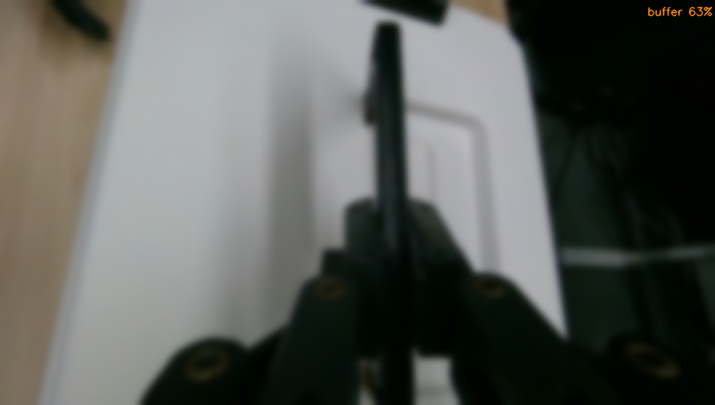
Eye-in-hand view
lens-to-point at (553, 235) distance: 4.3 ft
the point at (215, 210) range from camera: 0.6 ft
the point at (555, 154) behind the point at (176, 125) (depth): 4.0 ft
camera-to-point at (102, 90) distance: 0.9 ft
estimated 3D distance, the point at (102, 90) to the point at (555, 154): 4.8 ft
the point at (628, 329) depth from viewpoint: 4.5 ft
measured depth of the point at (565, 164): 4.6 ft
